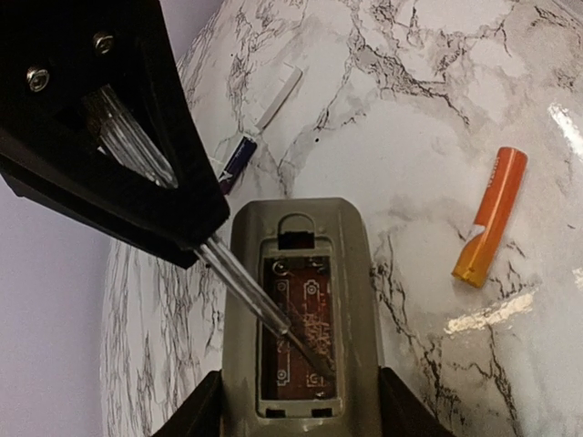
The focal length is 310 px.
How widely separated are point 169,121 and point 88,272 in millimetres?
637

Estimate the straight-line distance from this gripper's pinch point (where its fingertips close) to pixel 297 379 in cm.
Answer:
1.4

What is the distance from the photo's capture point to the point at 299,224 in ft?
0.352

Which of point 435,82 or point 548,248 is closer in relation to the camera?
point 548,248

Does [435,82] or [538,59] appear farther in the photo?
[435,82]

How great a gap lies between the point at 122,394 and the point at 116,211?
0.390 m

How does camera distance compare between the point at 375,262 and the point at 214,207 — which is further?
the point at 375,262

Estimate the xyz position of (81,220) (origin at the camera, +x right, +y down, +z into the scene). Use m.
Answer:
(-0.066, -0.001, 0.079)

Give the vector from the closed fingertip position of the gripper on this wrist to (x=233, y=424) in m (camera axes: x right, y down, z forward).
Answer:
(-0.019, 0.003, -0.020)

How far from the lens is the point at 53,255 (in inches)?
19.81

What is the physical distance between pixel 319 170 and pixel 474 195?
3.05 inches

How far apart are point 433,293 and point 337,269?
33mm

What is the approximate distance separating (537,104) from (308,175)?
110 mm

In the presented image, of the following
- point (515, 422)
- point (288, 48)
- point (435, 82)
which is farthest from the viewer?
point (288, 48)

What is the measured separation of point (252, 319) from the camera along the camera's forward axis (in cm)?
9.0

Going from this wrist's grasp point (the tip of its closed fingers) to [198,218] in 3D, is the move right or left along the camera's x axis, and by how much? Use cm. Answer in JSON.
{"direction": "left", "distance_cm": 2.7}

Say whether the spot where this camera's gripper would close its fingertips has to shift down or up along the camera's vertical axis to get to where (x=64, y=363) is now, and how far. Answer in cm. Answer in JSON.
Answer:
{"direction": "down", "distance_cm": 21.4}

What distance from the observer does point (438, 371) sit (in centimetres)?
8.4

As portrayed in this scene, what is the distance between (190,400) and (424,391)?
72mm

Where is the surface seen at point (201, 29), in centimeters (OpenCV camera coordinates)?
(-18.9, -38.9, 50.9)

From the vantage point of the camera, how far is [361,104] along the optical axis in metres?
0.139

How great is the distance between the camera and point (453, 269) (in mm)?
90

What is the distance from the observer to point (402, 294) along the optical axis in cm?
10.1

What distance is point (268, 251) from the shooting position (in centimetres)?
10.3

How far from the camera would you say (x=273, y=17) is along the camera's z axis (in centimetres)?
25.3

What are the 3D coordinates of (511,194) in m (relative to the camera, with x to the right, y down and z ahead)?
(0.063, -0.009, 0.075)

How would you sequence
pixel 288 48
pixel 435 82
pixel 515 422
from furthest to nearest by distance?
1. pixel 288 48
2. pixel 435 82
3. pixel 515 422
